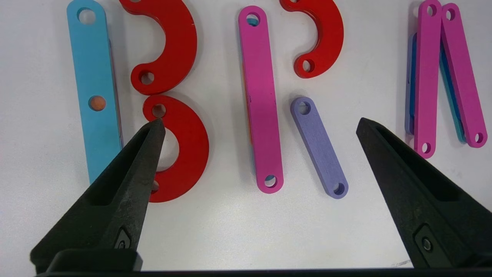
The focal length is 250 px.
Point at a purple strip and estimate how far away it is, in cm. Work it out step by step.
Location: (318, 148)
Edges: (298, 97), (341, 198)
Span in pixels = sqrt((341 - 298)**2 + (198 - 97)**2) = 110 px
Real span ~ 8.8 cm
Depth = focal length * real span / span in pixels = 250 * 8.8 / 110 = 20.0 cm
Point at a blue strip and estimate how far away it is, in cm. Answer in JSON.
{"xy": [93, 92], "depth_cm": 14.8}
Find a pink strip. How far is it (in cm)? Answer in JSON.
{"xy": [261, 99], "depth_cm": 17.7}
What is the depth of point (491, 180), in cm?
24.4
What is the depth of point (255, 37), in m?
0.173
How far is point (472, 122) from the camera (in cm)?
22.2
